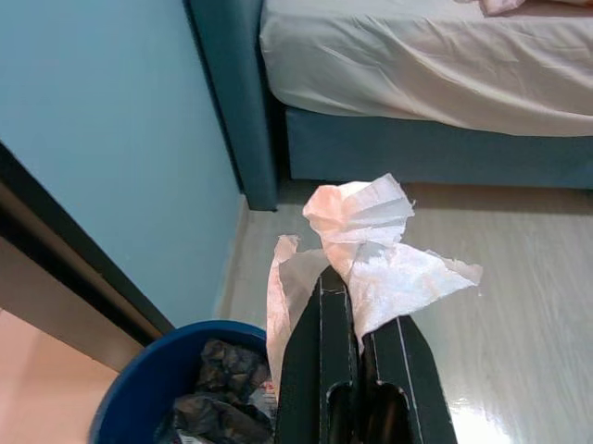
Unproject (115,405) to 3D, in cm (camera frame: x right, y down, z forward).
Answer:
(-26.5, 26.3, 54.1)

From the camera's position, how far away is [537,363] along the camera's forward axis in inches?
31.86

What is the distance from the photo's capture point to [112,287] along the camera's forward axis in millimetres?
473

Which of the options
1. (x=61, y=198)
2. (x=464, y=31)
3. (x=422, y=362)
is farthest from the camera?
(x=464, y=31)

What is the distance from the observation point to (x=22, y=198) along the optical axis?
0.331 metres

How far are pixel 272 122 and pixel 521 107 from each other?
1.654 ft

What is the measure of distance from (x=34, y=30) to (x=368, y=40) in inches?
21.18

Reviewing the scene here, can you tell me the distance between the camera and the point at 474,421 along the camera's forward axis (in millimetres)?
738

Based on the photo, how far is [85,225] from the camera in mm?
382

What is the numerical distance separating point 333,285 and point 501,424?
2.767ft

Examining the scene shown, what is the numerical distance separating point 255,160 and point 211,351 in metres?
0.459

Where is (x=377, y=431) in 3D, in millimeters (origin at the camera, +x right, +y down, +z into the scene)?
(14, 39, 70)

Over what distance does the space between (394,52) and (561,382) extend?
2.424ft

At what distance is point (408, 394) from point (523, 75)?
79.6 cm

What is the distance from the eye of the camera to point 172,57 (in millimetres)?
556

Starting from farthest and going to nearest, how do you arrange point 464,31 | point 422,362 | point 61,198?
point 464,31
point 61,198
point 422,362

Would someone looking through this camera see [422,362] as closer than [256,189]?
Yes

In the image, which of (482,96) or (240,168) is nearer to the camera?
(482,96)

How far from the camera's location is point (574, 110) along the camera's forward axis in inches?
28.74

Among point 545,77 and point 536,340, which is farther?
point 536,340

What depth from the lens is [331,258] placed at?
0.320ft

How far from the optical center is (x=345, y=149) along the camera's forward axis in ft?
2.877

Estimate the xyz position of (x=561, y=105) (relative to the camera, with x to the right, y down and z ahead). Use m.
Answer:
(0.493, -0.220, 0.725)
